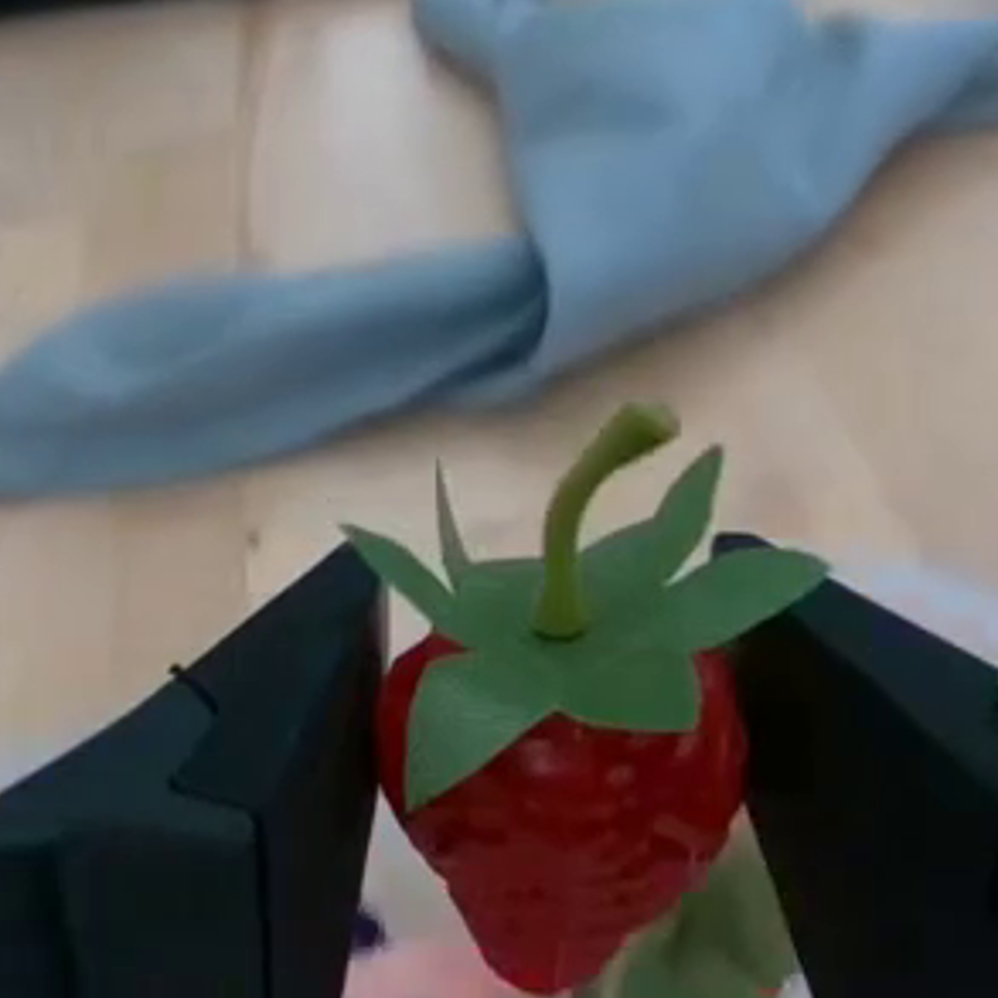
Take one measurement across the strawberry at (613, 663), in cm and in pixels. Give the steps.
Physical size ~ 4.0 cm
Opposite edges: (391, 803), (789, 553)
Size in the image = sqrt((789 - 391)**2 + (803 - 553)**2) = 470 px
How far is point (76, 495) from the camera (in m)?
0.260
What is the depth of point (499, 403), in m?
0.270
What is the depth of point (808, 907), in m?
0.082
